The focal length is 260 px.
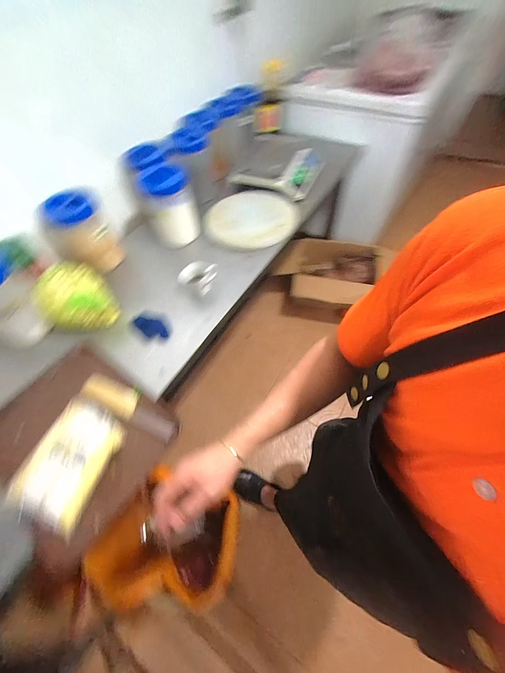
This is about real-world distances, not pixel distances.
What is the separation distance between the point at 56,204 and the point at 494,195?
1.062 meters

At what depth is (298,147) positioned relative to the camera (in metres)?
1.308

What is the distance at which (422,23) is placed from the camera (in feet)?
4.674

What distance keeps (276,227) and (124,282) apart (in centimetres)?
64.6

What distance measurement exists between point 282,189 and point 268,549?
62.87 inches

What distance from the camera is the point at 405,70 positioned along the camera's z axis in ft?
4.609

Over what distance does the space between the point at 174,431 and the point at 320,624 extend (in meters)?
1.077

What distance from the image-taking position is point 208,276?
0.877 m

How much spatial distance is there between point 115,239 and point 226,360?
0.949m

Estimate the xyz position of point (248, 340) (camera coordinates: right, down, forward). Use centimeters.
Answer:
(-2.3, 2.8, 170.6)

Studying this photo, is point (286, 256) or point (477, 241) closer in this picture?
point (477, 241)

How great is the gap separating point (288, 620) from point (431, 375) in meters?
1.361

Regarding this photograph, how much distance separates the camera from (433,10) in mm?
1533

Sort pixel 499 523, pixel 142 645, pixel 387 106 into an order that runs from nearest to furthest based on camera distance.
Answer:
pixel 499 523
pixel 142 645
pixel 387 106

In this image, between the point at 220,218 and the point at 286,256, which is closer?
the point at 220,218

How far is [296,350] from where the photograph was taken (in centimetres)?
174.7

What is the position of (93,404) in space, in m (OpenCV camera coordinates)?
(-0.413, 0.176, 0.674)

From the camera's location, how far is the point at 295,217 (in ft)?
3.655

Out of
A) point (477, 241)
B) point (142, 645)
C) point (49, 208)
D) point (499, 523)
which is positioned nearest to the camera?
point (499, 523)

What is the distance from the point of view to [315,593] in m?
1.070

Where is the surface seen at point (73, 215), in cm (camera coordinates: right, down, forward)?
(-58.9, -39.8, 85.5)

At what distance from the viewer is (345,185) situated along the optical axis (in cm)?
165.7

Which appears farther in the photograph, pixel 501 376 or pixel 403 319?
pixel 403 319
